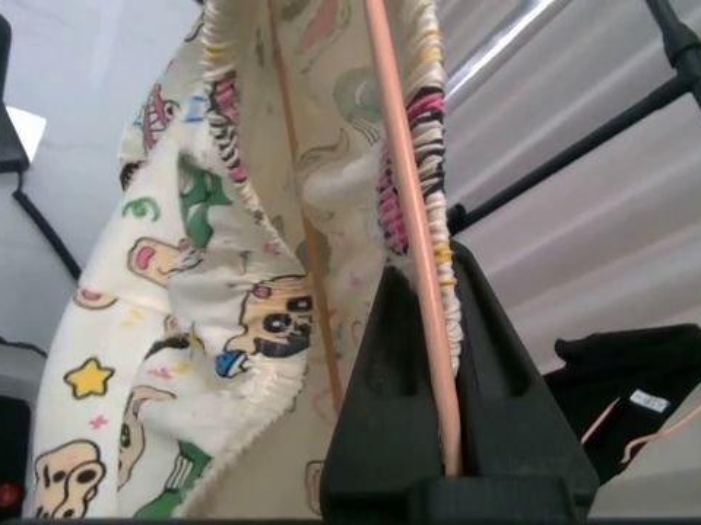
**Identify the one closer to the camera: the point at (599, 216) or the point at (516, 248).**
the point at (599, 216)

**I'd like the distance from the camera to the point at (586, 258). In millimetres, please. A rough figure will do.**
1084 mm

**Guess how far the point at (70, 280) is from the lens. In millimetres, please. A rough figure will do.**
1088 mm

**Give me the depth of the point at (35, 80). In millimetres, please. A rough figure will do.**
1222 mm

